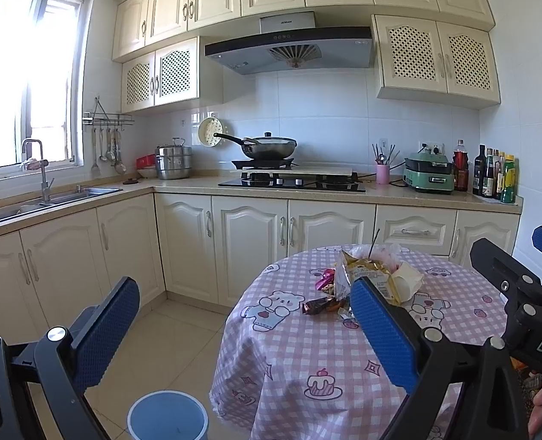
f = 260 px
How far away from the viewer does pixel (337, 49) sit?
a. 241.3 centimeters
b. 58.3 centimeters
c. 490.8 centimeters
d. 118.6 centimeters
d. 118.6 centimeters
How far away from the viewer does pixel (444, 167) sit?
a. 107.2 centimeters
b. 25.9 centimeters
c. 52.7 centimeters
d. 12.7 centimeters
a. 107.2 centimeters
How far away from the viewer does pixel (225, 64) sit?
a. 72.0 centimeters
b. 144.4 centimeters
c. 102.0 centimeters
b. 144.4 centimeters
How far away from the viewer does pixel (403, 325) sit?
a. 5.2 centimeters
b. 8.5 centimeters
b. 8.5 centimeters
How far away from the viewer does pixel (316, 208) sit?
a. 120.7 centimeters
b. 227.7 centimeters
a. 120.7 centimeters
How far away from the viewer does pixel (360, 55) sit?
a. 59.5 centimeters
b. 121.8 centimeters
b. 121.8 centimeters
